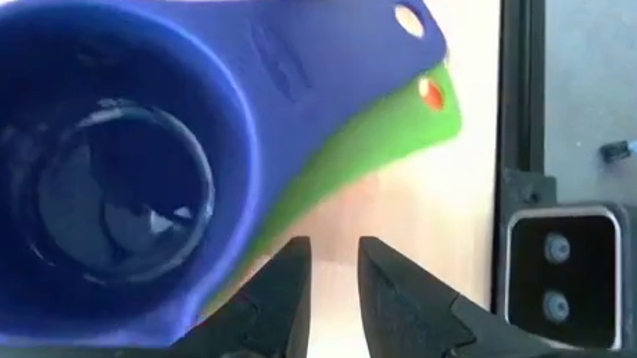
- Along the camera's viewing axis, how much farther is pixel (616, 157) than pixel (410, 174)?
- 40.5 inches.
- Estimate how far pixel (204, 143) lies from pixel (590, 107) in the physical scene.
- 53.0 inches.
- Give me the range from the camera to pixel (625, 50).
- 50.7 inches.
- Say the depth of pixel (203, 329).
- 2.4 inches.
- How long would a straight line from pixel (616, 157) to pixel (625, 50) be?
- 12.8 inches.
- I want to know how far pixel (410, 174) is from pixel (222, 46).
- 4.0 inches.
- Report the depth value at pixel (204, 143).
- 5.0 inches.
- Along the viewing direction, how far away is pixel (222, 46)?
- 3.6 inches.
